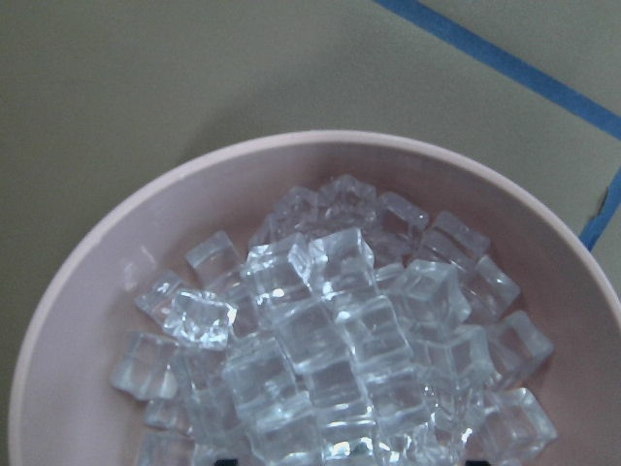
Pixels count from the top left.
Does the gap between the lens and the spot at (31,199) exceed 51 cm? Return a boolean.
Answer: false
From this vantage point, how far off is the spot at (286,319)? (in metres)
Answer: 0.176 m
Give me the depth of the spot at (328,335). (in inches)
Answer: 6.9 in
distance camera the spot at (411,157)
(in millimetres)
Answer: 137 mm
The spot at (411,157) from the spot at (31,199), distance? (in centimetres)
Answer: 19.5 cm
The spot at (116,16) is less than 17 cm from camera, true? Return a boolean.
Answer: false
